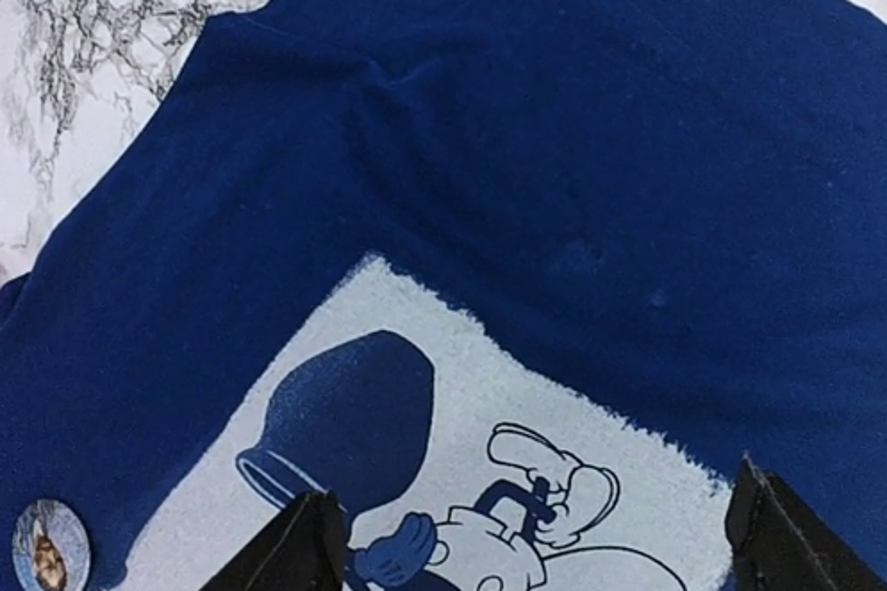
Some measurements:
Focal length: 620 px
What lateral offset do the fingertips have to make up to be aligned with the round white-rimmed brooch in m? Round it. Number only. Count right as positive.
-0.18
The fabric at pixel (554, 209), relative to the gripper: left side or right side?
right
